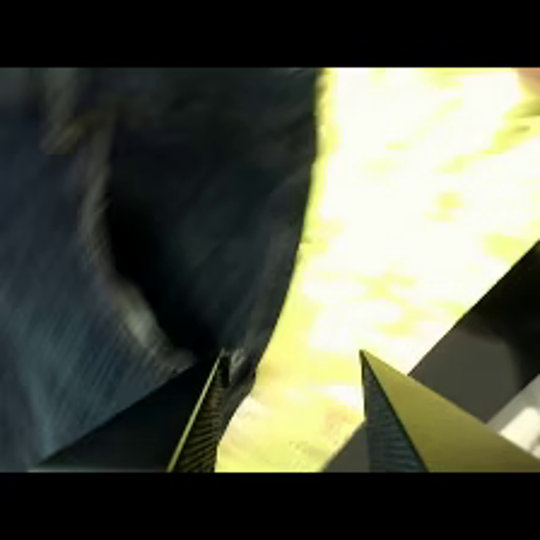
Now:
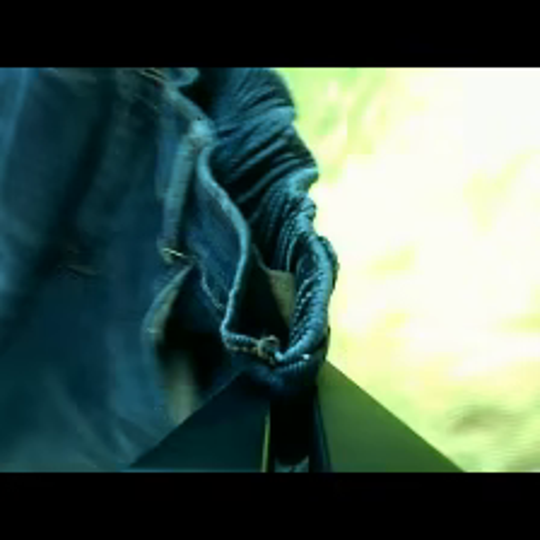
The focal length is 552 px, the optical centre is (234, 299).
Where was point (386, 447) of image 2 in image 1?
on the gripper
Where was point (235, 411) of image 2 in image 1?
on the gripper
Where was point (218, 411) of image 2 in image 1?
on the gripper
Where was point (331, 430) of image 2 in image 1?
on the gripper
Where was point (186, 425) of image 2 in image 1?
on the gripper
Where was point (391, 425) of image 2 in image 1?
on the gripper
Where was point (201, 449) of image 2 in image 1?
on the gripper
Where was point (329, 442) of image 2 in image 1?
on the gripper
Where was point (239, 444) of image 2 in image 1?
on the gripper
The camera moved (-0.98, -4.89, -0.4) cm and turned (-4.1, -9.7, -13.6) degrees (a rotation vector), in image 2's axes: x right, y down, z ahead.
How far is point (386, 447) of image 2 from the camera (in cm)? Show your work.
Match in image 1: it moves with the camera, so can't triangulate
Estimated depth ≈ 10.6 cm
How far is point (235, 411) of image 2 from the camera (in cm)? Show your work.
Match in image 1: it moves with the camera, so can't triangulate
Estimated depth ≈ 12.2 cm
